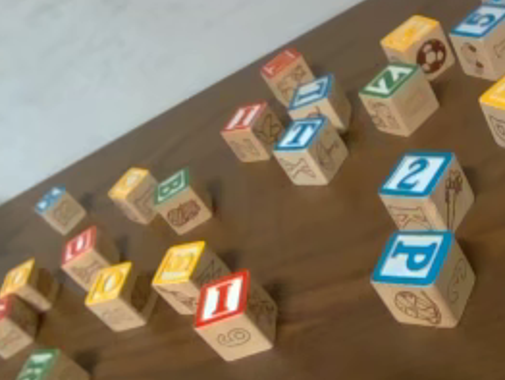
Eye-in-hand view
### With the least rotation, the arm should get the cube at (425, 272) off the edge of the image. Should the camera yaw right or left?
left

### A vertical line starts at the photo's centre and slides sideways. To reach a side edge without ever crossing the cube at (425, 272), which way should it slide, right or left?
left

